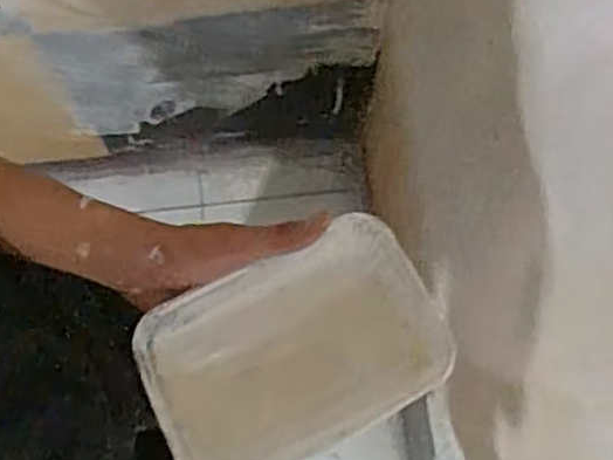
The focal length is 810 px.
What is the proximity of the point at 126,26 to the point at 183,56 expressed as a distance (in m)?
0.110

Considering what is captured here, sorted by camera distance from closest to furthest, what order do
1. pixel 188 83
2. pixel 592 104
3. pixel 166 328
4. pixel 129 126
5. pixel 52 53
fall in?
pixel 592 104
pixel 166 328
pixel 52 53
pixel 188 83
pixel 129 126

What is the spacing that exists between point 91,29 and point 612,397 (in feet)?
2.478

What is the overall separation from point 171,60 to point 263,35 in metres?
0.137

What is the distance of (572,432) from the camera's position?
21.04 inches

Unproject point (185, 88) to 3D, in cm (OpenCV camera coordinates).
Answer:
(-17.9, -20.8, 116.7)

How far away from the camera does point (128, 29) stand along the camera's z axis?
99.5cm

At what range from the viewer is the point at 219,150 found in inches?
53.57

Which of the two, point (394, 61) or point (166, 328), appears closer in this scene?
point (166, 328)

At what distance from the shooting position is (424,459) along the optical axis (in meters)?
1.292

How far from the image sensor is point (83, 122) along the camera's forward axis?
1.241 m

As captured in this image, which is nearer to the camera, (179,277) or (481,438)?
(179,277)

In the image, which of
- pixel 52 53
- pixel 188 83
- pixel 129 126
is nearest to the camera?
pixel 52 53

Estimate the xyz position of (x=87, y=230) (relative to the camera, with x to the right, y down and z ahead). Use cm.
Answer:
(-13.1, 0.0, 47.3)

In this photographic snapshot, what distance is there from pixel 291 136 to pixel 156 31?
1.261 ft

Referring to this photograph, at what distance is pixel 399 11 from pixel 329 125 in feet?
1.140

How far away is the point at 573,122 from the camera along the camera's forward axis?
1.531 feet

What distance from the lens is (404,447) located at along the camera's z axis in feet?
4.272

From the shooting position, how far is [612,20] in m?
0.407

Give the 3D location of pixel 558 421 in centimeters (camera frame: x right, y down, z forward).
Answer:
(17.0, 12.9, 56.8)

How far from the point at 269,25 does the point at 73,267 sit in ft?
2.028

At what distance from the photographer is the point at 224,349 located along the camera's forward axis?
0.519 metres

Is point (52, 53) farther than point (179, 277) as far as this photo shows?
Yes
